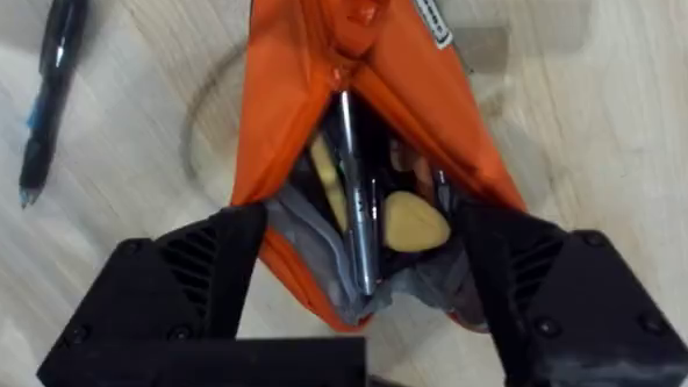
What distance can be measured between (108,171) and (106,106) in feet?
0.140

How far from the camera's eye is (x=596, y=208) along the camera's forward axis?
10.81 inches

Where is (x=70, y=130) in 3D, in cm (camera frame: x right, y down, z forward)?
(-16.9, -3.9, 26.8)

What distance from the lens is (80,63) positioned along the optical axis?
9.90 inches

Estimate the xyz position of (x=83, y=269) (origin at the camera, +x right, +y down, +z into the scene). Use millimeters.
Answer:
(-184, 53, 307)

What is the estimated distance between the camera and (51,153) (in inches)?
10.69

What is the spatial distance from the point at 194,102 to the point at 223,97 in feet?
0.060

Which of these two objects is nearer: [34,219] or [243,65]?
[243,65]

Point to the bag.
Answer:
(365,153)

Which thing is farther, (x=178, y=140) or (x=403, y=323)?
(x=403, y=323)

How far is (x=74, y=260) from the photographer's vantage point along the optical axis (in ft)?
1.000

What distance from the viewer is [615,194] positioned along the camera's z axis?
27.0cm

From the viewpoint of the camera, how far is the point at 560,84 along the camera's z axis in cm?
24.5

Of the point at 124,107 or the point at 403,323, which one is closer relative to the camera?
the point at 124,107

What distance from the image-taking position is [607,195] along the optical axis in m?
0.271

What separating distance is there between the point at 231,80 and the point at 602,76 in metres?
0.218

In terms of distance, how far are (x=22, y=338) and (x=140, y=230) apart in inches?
5.55

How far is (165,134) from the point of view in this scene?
266 mm
